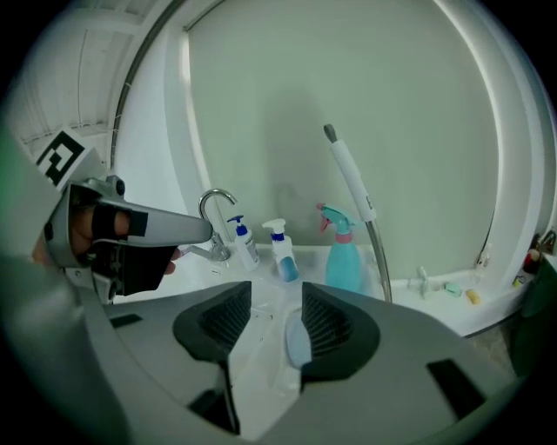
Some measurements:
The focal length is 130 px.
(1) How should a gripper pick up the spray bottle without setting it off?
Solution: Grip it gently around the body or neck, keeping clear of the trigger.
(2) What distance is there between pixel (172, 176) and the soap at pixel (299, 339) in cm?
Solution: about 78.8 centimetres
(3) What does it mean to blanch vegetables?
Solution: Boil them briefly, then cool them in ice water
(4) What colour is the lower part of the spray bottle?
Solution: Light blue
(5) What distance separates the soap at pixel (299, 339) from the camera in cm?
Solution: about 13.7 centimetres
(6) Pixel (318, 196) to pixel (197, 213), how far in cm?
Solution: about 61.9 centimetres
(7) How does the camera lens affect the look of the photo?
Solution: The wide-angle lens curves straight lines and leaves the corners dark.
